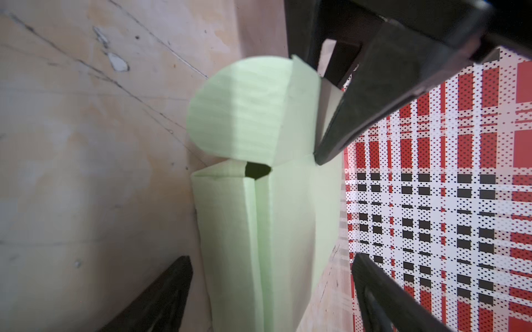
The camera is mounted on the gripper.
My fingers reach the pale mint-green cardboard paper box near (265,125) once I move 0.0 centimeters left, 6.9 centimeters up and 0.1 centimeters forward.
